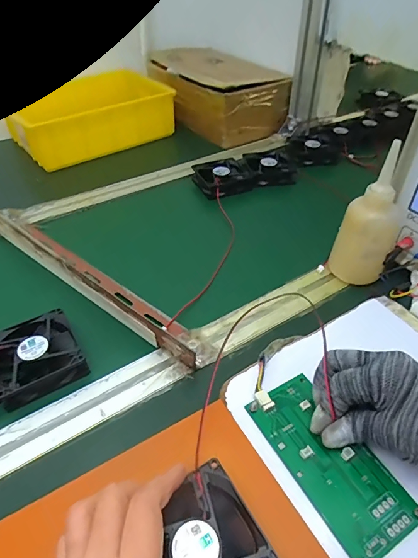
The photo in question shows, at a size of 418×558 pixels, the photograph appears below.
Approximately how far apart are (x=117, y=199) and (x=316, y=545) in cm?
52.0

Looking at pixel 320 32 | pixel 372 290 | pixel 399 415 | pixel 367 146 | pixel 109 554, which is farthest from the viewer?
pixel 367 146

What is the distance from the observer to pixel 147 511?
221 mm

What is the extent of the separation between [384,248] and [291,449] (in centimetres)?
24.4

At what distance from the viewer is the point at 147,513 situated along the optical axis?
0.220 m

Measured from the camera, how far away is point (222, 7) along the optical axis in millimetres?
822

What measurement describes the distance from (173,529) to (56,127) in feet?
2.031

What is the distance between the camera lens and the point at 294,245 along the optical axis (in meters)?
0.657

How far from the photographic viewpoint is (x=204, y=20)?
0.884 metres

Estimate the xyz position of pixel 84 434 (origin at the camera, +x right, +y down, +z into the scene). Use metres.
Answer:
(-0.109, 0.136, 0.336)

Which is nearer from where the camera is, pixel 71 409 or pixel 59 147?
pixel 71 409

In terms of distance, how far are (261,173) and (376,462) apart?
46.7 cm

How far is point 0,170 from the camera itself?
75.5cm

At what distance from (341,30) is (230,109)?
21.9cm

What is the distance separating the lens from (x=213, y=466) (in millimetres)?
269

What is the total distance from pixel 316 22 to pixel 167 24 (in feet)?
1.553

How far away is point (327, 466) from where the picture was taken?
29.5 centimetres

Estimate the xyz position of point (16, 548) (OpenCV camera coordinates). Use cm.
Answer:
(-13.1, 18.3, 26.1)

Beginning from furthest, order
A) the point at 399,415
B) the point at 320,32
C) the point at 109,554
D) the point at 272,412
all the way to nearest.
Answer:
the point at 320,32 → the point at 272,412 → the point at 399,415 → the point at 109,554

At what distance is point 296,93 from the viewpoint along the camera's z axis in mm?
733

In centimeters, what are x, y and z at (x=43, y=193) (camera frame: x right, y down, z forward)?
(-34.8, -18.1, 81.0)

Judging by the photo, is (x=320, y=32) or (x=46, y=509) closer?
(x=46, y=509)

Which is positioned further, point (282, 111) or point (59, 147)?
point (282, 111)
